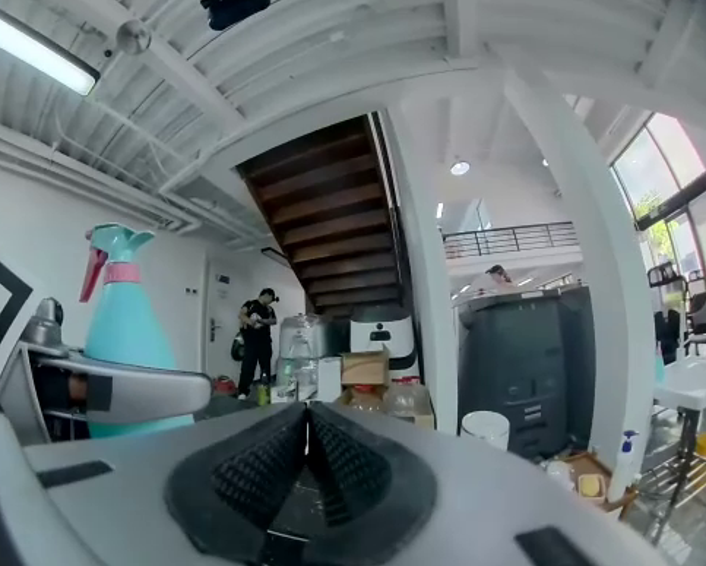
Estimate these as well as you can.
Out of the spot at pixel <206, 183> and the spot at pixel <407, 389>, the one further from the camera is the spot at pixel <206, 183>.
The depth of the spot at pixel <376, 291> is 10ft.
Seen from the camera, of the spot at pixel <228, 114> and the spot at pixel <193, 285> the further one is the spot at pixel <193, 285>.
